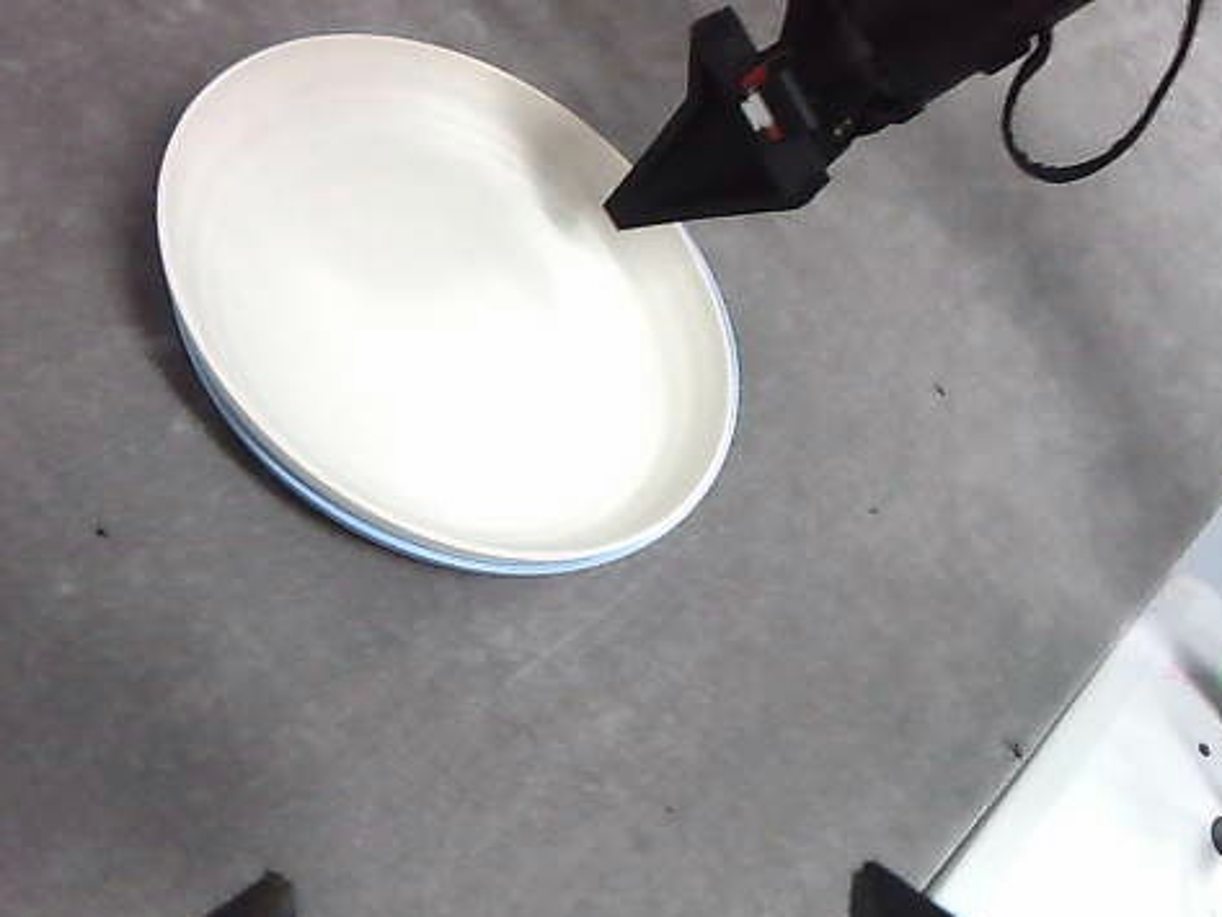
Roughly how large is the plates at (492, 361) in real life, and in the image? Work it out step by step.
True span ≈ 20.7 cm
Opposite edges: (211, 80), (664, 533)
Apparent span = sqrt((664 - 211)^2 + (533 - 80)^2) = 641 px
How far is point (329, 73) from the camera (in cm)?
41.4
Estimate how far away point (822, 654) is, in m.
0.430
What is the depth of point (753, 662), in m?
0.417
